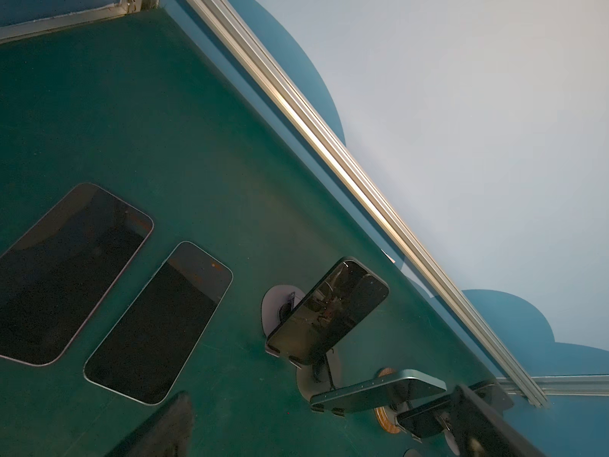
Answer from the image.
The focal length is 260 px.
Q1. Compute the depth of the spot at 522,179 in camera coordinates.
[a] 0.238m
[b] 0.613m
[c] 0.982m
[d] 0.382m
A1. [d] 0.382m

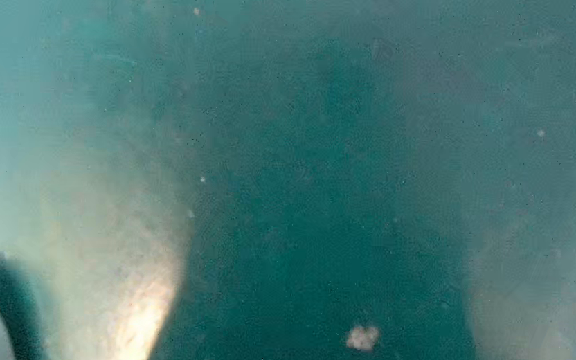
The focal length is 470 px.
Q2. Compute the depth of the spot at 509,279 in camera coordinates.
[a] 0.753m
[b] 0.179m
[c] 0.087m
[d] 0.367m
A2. [c] 0.087m

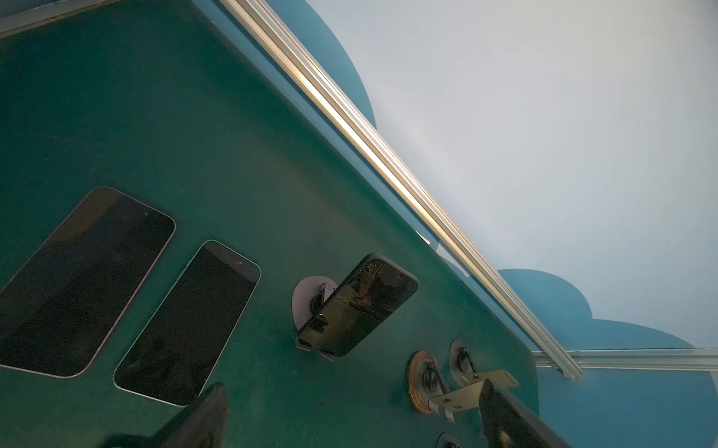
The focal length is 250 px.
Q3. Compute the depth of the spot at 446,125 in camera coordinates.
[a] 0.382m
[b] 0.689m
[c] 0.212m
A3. [a] 0.382m

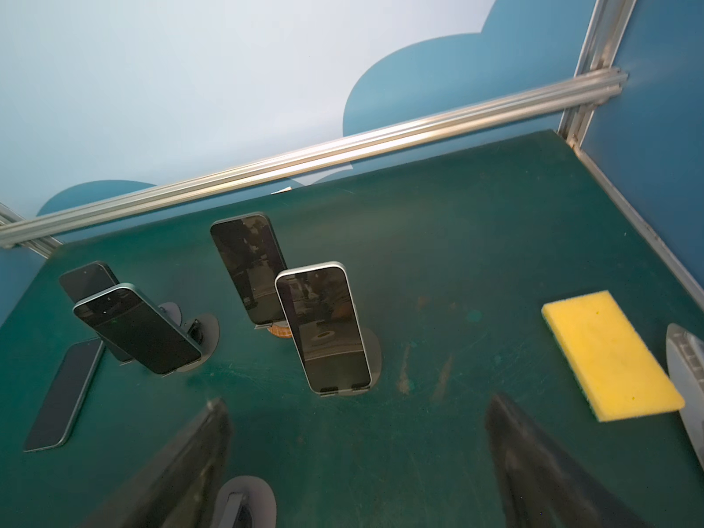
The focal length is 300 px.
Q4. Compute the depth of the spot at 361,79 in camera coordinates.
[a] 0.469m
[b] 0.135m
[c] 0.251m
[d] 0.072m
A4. [a] 0.469m

